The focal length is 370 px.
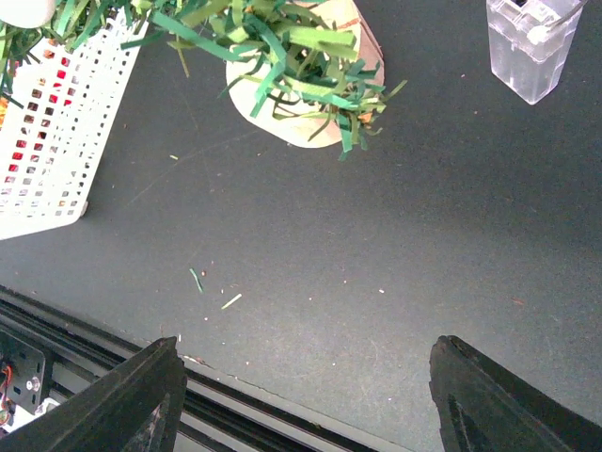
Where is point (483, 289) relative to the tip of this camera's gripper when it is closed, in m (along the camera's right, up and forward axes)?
(0.104, -0.003, 0.116)

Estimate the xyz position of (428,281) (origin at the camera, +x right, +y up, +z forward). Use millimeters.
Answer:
(80, -33, 225)

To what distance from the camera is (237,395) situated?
0.954ft

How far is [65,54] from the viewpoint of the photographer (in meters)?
0.293

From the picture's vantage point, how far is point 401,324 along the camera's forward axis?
0.760 ft

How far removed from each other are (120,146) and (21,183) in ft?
0.310

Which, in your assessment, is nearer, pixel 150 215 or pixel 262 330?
pixel 262 330

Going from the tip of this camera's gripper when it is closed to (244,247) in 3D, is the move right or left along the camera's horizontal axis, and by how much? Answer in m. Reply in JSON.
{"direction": "left", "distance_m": 0.045}

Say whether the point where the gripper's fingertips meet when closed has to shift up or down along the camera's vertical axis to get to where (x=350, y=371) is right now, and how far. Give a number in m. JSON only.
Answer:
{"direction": "down", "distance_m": 0.063}

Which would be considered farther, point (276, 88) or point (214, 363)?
point (214, 363)

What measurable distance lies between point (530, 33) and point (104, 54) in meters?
0.335

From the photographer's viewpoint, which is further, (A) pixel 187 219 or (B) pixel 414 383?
(A) pixel 187 219

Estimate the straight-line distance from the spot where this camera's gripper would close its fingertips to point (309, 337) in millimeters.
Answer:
171

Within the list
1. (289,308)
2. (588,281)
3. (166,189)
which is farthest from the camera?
(166,189)

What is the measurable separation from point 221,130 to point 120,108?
13.9 cm

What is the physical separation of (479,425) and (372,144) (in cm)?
20.1

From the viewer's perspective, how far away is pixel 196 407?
309 millimetres

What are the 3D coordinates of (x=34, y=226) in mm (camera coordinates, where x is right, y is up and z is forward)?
(-246, 1, 341)

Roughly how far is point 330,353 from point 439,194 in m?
0.128

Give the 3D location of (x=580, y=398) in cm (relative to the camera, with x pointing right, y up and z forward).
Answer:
(14.6, -8.8, 18.7)

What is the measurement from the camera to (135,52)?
1.181 ft

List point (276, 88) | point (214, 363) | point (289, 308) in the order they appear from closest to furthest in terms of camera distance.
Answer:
point (276, 88) < point (289, 308) < point (214, 363)

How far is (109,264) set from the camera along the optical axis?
370 millimetres

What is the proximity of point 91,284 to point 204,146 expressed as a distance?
19.8cm

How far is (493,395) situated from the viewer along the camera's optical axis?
64 mm

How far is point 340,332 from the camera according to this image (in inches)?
9.84

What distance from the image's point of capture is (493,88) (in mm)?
215
